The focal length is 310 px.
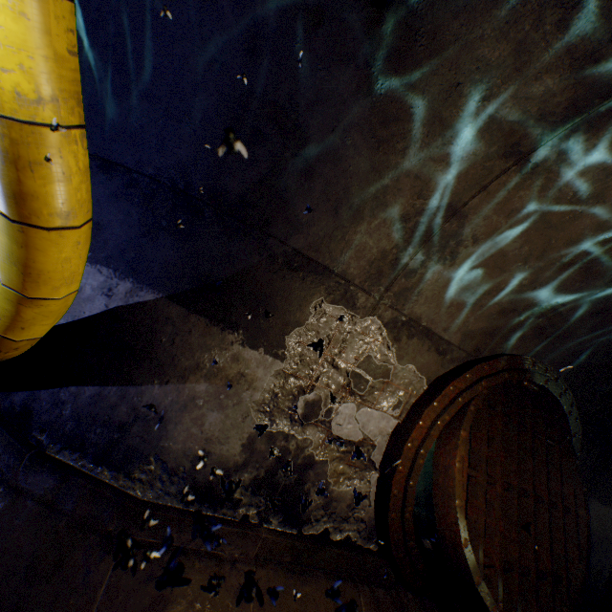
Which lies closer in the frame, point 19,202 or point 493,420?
point 19,202

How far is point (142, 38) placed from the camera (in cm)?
241

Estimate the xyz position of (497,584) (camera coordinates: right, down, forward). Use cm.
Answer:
(181, 263, 289)

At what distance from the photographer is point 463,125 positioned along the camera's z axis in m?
2.19

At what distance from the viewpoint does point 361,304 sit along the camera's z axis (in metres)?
3.02

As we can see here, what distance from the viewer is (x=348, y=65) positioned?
6.72 ft

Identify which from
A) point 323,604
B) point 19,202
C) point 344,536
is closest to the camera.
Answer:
point 19,202

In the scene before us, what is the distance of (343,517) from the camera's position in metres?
3.34

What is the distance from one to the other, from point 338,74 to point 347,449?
3.33 m

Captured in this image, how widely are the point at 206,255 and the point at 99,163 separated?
1486mm

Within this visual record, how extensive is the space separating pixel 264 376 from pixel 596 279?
133 inches

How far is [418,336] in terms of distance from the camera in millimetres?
3291

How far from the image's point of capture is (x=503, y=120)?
6.94 ft

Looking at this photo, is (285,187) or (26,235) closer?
(26,235)

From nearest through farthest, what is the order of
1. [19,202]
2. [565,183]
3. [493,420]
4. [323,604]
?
[19,202] < [565,183] < [323,604] < [493,420]

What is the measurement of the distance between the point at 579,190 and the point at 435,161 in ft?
3.77

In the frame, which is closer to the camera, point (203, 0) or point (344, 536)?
point (203, 0)

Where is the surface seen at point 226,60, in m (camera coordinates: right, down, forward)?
(-0.58, -1.78, 2.22)

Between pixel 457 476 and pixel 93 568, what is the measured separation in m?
3.09

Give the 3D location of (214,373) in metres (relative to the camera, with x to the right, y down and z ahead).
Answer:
(-0.81, 0.60, 2.70)

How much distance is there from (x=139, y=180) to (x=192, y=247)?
0.81 meters

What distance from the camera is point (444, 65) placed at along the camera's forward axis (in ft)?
6.38

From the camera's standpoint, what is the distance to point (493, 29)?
69.1 inches
